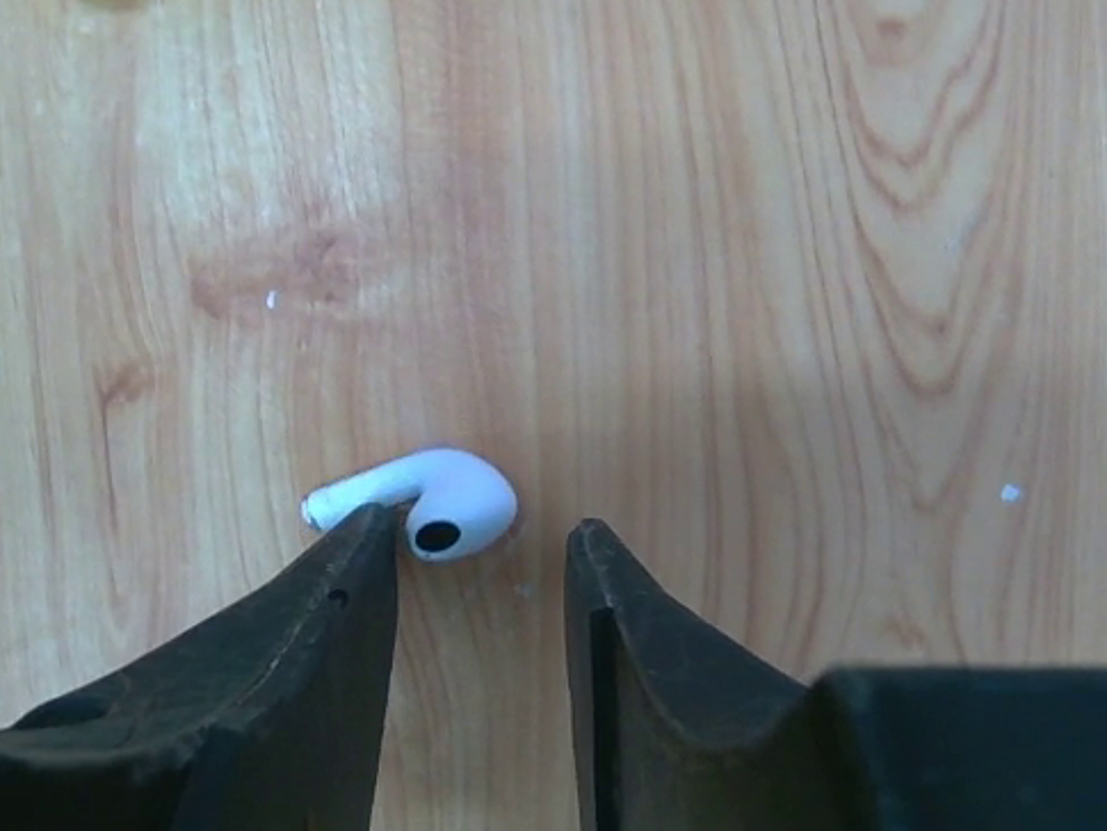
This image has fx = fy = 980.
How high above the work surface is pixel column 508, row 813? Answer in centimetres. About 0.0 centimetres
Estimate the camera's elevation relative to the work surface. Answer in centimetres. About 15.2 centimetres
